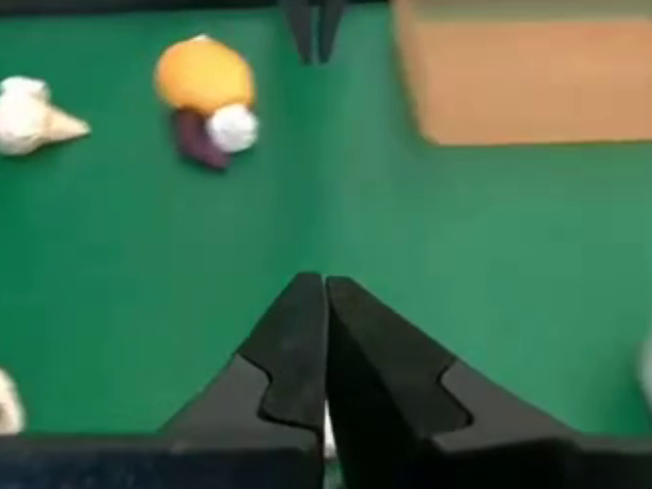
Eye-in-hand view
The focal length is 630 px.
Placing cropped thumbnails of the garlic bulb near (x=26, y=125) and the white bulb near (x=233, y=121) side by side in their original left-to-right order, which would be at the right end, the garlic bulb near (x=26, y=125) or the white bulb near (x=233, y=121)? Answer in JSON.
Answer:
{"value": "the white bulb"}
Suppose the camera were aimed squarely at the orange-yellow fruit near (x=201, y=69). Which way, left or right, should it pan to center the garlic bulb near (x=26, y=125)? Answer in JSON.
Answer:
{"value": "left"}
